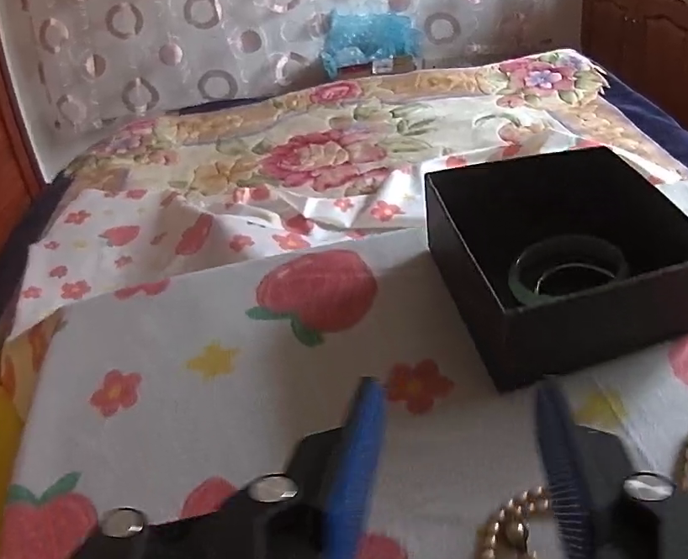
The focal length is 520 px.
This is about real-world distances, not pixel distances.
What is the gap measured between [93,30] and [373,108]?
1332 mm

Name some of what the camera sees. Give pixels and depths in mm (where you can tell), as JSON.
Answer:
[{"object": "black open box", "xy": [631, 313], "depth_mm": 221}, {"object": "green jade bangle", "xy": [569, 272]}]

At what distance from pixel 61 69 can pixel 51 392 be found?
2.029 metres

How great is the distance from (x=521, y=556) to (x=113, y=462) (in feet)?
0.682

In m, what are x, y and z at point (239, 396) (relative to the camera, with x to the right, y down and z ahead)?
(-0.058, 0.063, 0.273)

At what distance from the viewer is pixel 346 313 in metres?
0.308

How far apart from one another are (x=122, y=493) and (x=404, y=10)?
2.085 meters

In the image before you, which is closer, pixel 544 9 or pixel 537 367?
pixel 537 367

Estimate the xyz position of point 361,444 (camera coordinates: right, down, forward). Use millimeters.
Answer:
(2, 31, 95)

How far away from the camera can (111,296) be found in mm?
361

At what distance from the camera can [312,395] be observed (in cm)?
26.6

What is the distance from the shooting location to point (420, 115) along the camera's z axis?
3.950 ft

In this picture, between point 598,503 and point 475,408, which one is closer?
point 598,503

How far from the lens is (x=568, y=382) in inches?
9.50

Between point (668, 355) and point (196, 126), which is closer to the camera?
point (668, 355)

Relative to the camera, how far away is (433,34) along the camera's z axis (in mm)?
1957

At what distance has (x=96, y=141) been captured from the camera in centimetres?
201.0

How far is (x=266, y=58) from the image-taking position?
194.9 cm
